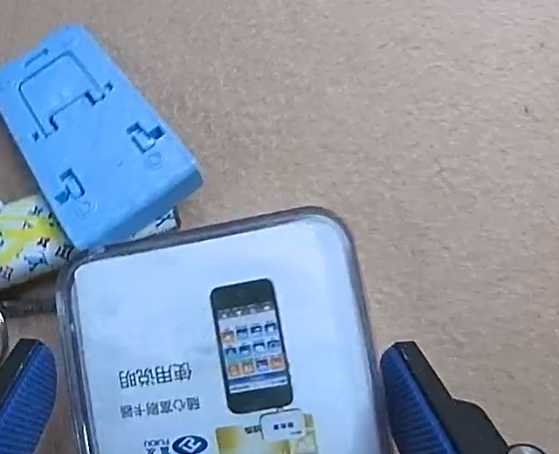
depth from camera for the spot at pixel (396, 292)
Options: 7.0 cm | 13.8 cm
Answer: 13.8 cm
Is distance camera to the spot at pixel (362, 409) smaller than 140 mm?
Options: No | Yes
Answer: Yes
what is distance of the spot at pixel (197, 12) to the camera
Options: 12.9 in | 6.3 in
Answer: 6.3 in
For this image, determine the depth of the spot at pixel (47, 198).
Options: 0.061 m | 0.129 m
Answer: 0.129 m
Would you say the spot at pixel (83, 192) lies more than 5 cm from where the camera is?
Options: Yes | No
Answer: Yes
